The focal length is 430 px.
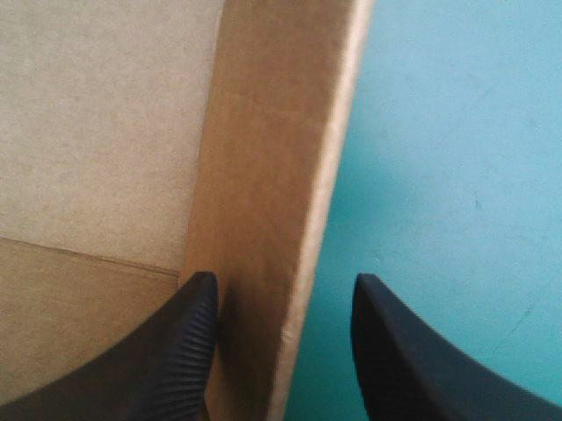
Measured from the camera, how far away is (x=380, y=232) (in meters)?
0.188

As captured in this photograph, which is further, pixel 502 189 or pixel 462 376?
pixel 502 189

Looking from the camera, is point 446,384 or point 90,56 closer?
point 446,384

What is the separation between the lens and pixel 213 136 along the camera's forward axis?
0.159 metres

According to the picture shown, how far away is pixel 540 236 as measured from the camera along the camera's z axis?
18.1cm

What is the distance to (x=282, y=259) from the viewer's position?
9.7 centimetres

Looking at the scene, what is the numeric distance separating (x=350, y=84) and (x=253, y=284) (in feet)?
0.181

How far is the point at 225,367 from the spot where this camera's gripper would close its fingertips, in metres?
0.025

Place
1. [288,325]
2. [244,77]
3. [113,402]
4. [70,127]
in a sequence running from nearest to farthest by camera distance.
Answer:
[113,402] < [288,325] < [244,77] < [70,127]

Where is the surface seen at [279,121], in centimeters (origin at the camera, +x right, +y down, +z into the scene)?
(0.0, -1.7, 10.5)

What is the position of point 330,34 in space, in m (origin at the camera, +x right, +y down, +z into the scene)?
(0.010, -0.031, 0.088)

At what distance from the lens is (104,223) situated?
18.7 centimetres

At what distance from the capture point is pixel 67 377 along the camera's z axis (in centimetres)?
7.1

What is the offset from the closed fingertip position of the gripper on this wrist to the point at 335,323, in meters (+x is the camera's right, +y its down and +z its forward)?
(0.024, 0.028, 0.075)

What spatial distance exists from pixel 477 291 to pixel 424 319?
0.025m

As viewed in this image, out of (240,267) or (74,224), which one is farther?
(74,224)

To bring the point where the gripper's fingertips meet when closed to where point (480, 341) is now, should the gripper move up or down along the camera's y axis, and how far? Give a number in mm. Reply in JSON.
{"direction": "down", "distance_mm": 34}

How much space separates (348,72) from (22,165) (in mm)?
161

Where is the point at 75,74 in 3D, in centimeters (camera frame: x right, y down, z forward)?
(-8.4, -4.7, 17.8)

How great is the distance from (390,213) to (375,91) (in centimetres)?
5.2

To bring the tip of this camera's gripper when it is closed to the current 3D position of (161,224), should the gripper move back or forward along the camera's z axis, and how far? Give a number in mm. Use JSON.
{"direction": "forward", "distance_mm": 63}

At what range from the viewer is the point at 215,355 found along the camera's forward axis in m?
0.132

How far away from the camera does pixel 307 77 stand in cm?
9.4

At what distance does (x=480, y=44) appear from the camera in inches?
6.69

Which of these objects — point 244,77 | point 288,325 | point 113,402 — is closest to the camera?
point 113,402

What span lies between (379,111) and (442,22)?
1.60 inches

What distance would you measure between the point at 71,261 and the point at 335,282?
11.3 centimetres
